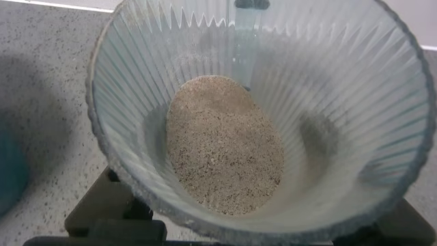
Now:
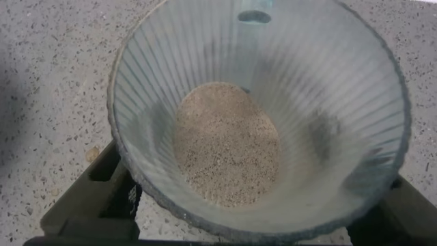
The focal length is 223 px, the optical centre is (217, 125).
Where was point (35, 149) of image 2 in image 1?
[79, 154]
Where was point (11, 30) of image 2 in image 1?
[61, 71]
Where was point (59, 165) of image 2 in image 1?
[96, 165]
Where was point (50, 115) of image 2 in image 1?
[89, 130]
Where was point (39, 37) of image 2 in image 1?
[80, 75]
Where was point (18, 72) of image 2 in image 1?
[66, 101]
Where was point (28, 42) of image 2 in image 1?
[73, 79]
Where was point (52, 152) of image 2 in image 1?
[91, 156]
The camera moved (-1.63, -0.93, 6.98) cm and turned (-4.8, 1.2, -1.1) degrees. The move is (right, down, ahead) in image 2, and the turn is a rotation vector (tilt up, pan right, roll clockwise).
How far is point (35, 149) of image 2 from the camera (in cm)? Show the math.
In image 1: (79, 154)
Lens distortion: small
Without the rotation = (79, 154) rotated by (4.8, -1.2, 1.1) degrees = (73, 133)
Shift in x = 73 - 35 = 38 px
Pixels from centre = 73 - 217 = -144 px
Depth = (focal length · move right - pixels from centre · move ahead) / shift = (223 · (-1.63) - (-144) · 6.98) / 38 = (-363.49 - (-1005.12)) / 38 = 641.63 / 38 = 16.9 cm
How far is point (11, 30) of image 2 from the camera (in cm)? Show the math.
In image 1: (61, 71)
Lens distortion: small
Without the rotation = (61, 71) rotated by (4.8, -1.2, 1.1) degrees = (51, 47)
Shift in x = 51 - 11 = 40 px
Pixels from centre = 51 - 217 = -166 px
Depth = (focal length · move right - pixels from centre · move ahead) / shift = (223 · (-1.63) - (-166) · 6.98) / 40 = (-363.49 - (-1158.68)) / 40 = 795.19 / 40 = 19.9 cm
